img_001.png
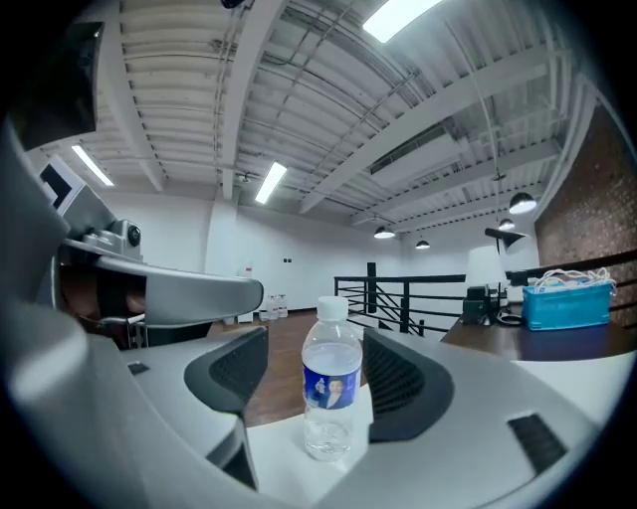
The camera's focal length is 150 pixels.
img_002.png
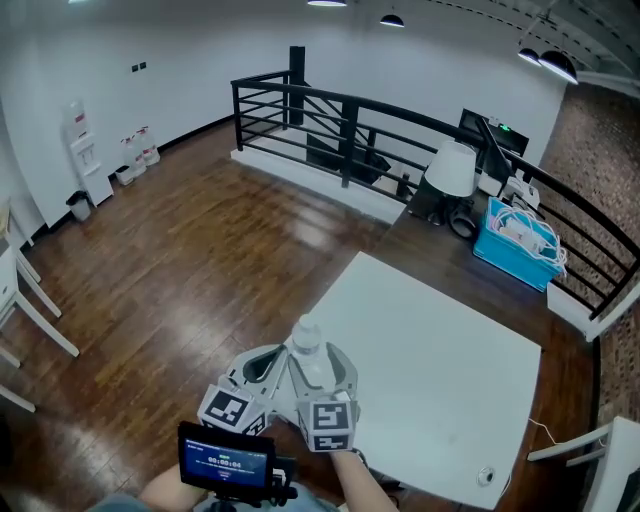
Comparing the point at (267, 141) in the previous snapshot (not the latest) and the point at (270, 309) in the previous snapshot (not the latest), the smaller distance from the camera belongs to the point at (267, 141) in the previous snapshot (not the latest).
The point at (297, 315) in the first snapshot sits 3.24 m from the camera.
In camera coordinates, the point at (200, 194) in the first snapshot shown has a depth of 2.62 m.
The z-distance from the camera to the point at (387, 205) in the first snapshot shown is 3.41 m.
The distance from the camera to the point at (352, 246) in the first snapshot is 4.32 m.
